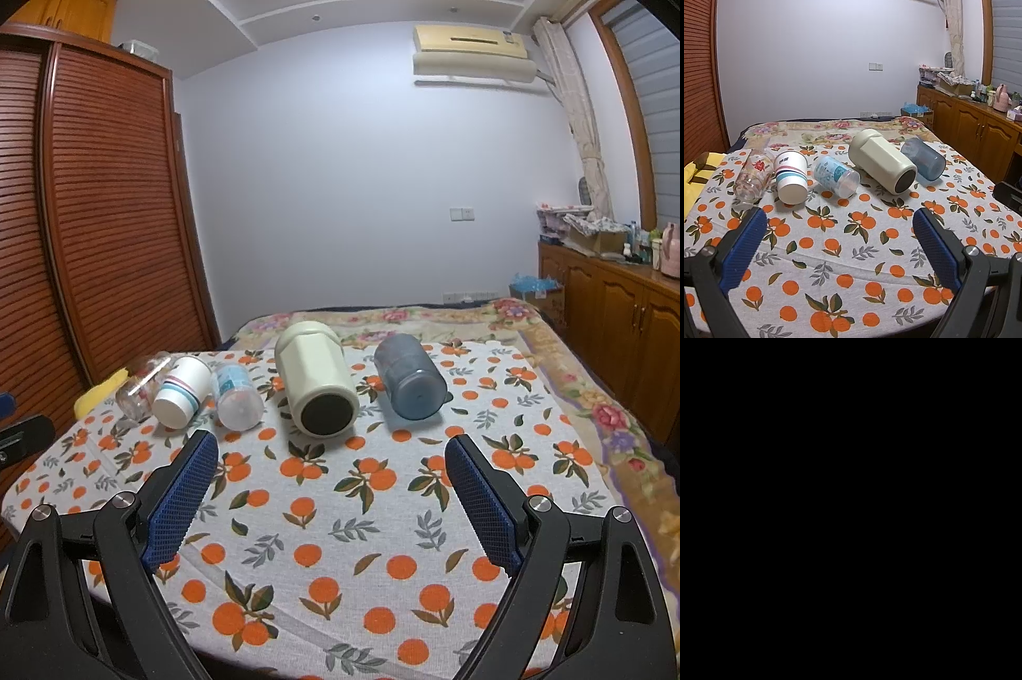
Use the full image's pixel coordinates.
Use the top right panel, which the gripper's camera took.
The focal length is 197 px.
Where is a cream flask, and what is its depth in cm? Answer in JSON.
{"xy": [881, 161], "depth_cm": 35.4}
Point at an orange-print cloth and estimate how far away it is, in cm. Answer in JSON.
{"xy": [842, 250], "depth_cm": 25.2}
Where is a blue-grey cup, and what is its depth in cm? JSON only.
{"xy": [923, 159], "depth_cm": 39.6}
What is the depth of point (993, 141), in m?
1.21
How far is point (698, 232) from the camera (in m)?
0.24
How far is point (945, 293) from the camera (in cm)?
17.8
